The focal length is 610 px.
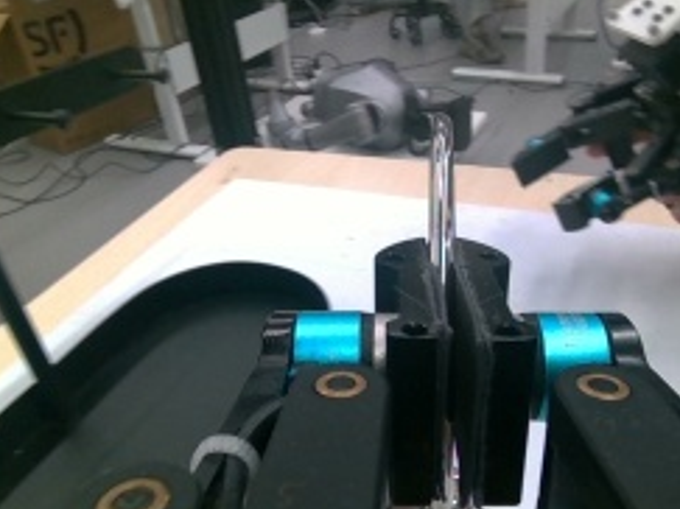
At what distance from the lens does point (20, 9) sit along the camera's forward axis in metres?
2.20

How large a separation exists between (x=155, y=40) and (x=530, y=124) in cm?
136.3

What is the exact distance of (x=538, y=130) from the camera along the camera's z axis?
2.22 m

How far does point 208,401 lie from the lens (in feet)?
1.25

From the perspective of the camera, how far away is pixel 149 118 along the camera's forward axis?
2.60 m

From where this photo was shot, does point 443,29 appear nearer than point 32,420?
No

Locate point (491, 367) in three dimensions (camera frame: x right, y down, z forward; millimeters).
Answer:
(20, 15, 77)

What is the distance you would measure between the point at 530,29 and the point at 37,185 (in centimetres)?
199.8

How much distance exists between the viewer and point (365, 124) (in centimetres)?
193.8

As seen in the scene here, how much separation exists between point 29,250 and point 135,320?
5.302 feet

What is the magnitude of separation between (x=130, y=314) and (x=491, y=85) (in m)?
2.49

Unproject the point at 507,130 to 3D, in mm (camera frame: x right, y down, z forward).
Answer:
(624, -459, 2229)

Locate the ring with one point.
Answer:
[437,183]

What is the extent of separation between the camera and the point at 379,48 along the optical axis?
3.20 metres

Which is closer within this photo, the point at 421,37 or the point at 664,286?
the point at 664,286

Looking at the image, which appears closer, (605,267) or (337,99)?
(605,267)

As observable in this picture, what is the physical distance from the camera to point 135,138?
8.009 feet

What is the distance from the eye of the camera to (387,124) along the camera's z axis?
1.97m
